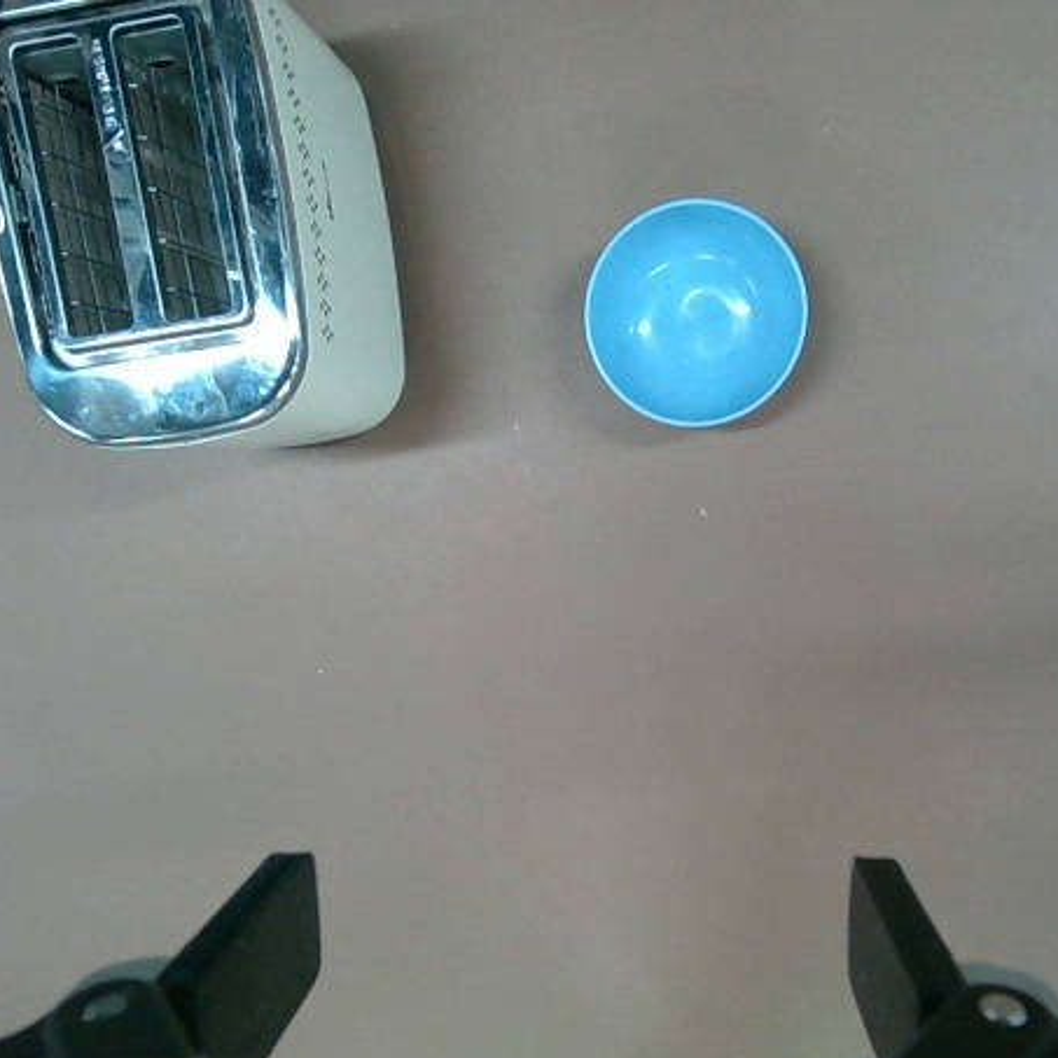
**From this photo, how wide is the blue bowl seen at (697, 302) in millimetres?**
137

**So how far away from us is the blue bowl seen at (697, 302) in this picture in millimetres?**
588

